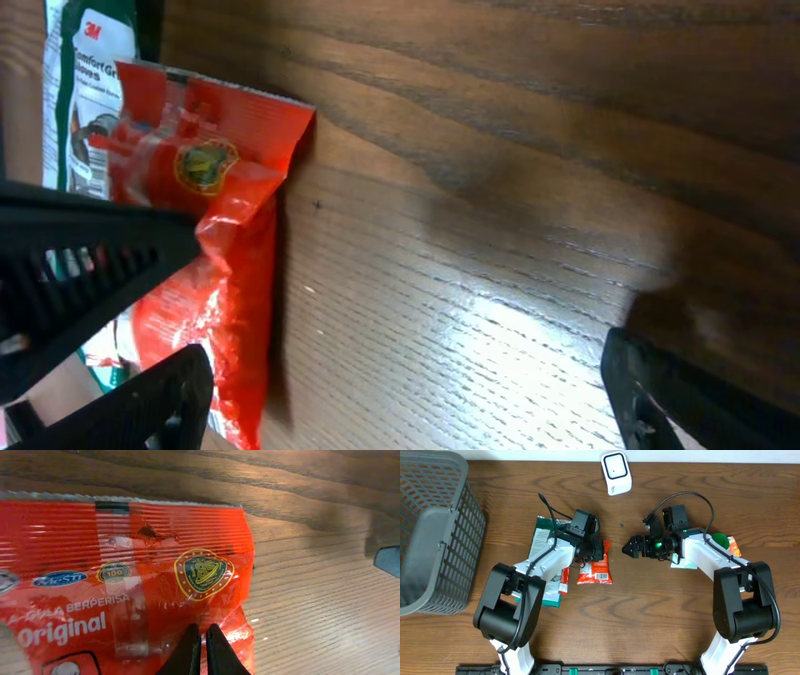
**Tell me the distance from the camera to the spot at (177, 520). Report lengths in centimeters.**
9.4 cm

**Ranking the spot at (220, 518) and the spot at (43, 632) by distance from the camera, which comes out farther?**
The spot at (220, 518)

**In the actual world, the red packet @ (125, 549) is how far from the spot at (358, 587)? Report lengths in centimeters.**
18.6 cm

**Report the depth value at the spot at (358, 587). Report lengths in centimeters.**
16.9 cm

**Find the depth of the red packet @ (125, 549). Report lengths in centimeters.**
8.2 cm

